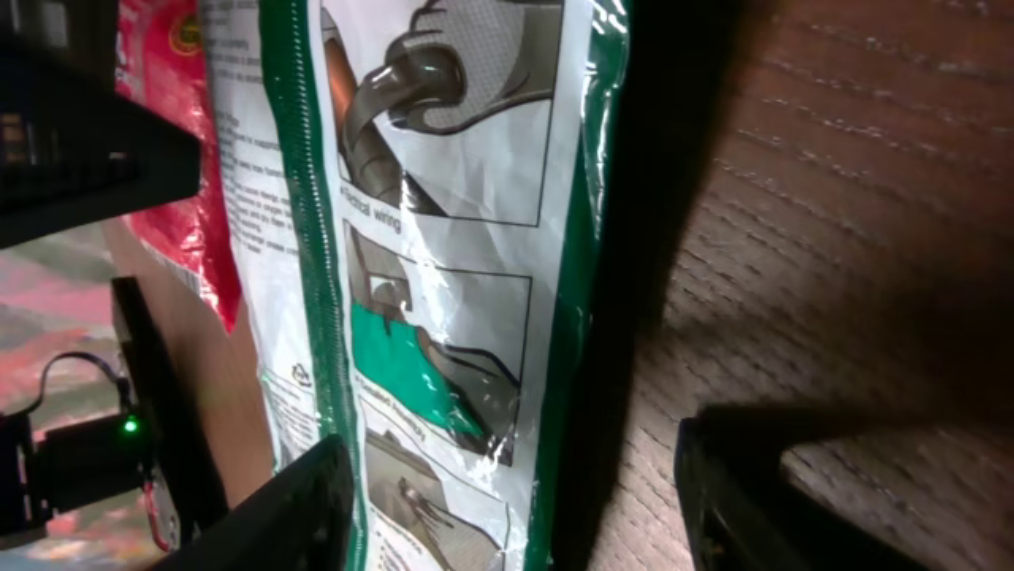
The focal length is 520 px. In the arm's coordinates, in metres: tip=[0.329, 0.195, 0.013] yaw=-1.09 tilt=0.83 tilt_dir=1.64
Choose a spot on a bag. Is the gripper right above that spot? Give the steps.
Bag: pixel (414, 111)
Spot straight below the gripper: (523, 461)
Gap right in the picture ≈ -0.011 m
Gap up in the picture ≈ 0.064 m
Picture right, in the arm's axes = (cos(yaw), sin(yaw)) = (cos(-1.09), sin(-1.09)) = (0.462, -0.887)
Picture up, in the arm's axes = (-sin(yaw), cos(yaw)) = (0.887, 0.462)
Move = gap right × picture right + gap up × picture up = -0.011 × (0.462, -0.887) + 0.064 × (0.887, 0.462) = (0.052, 0.039) m
Goal = tip + move = (0.329, 0.195) + (0.052, 0.039) = (0.381, 0.234) m
Distance to move = √(0.052² + 0.039²) = 0.065 m
Lined up (within 0.02 m)? 0.065 ≥ 0.02, so no
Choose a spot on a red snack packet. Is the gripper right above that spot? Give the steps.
Red snack packet: pixel (181, 229)
Spot straight below the gripper: (523, 461)
Gap right in the picture ≈ -0.206 m
Gap up in the picture ≈ 0.040 m
Picture right, in the arm's axes = (cos(yaw), sin(yaw)) = (cos(-1.09), sin(-1.09)) = (0.462, -0.887)
Picture up, in the arm's axes = (-sin(yaw), cos(yaw)) = (0.887, 0.462)
Move = gap right × picture right + gap up × picture up = -0.206 × (0.462, -0.887) + 0.040 × (0.887, 0.462) = (-0.060, 0.201) m
Goal = tip + move = (0.329, 0.195) + (-0.060, 0.201) = (0.269, 0.396) m
Distance to move = √((-0.060)² + 0.201²) = 0.210 m
Lined up (within 0.02 m)? 0.210 ≥ 0.02, so no
